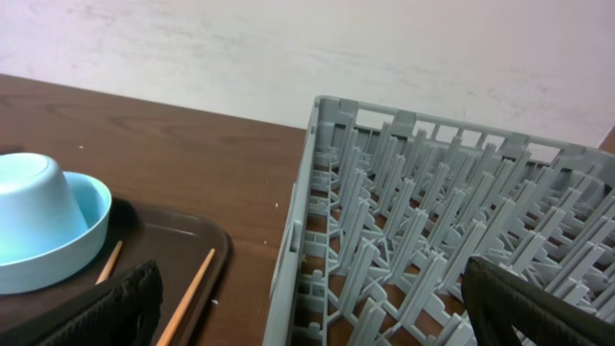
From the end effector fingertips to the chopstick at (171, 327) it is 192mm.
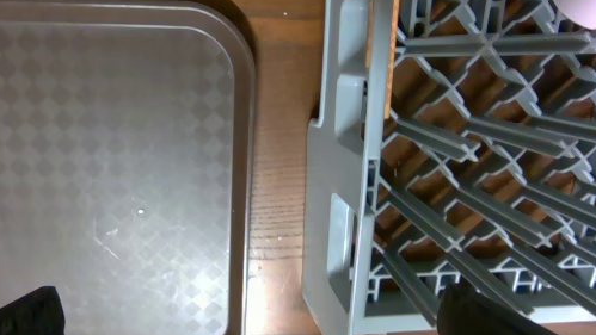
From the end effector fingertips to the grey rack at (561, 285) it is 292mm.
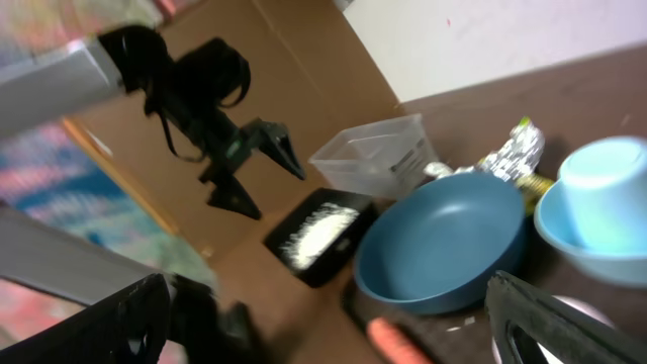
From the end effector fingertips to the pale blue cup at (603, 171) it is 247mm.
